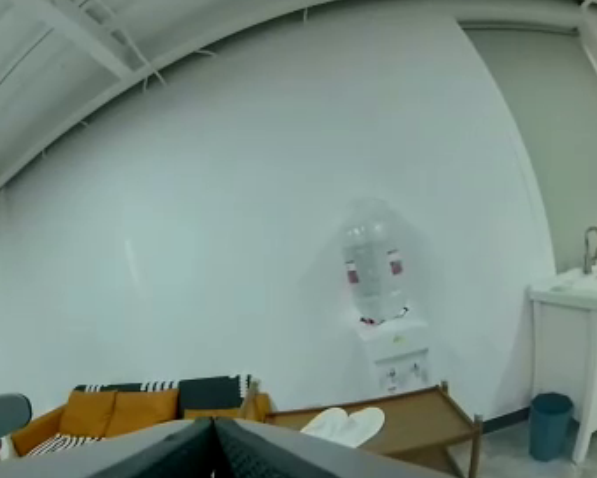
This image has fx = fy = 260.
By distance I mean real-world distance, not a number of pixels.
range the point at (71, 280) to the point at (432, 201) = 8.2 feet
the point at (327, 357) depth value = 4.6 feet
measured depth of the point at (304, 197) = 4.9 feet
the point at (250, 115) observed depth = 5.2 feet
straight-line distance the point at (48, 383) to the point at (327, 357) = 8.0 feet
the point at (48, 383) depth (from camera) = 4.7 feet
